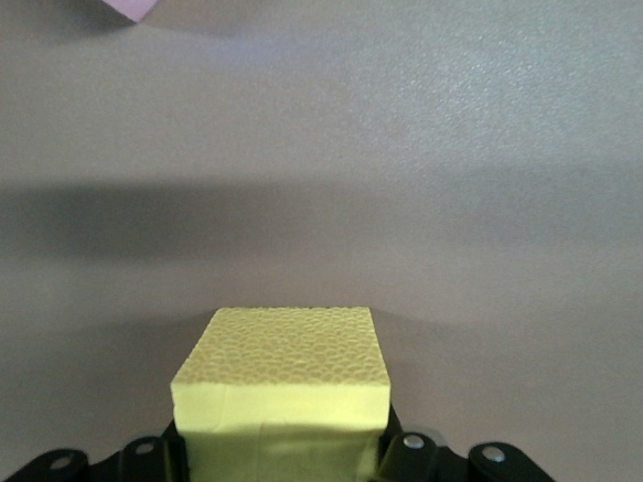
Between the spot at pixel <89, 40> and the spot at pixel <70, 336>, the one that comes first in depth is the spot at pixel <89, 40>.
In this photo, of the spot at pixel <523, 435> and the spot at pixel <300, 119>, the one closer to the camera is the spot at pixel <300, 119>.
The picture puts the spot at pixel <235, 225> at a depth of 6.4 inches.
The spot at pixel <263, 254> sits 6.5 inches from the camera.
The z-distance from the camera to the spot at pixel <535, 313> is 6.7 inches.
